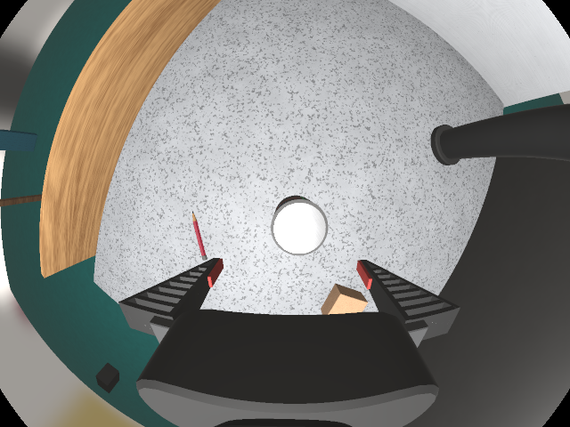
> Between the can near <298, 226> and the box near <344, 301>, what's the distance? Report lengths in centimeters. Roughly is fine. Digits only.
19
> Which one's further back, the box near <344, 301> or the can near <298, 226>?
box
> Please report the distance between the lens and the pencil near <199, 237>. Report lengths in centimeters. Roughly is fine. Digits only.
37
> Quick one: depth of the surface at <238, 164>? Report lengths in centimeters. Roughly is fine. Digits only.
36
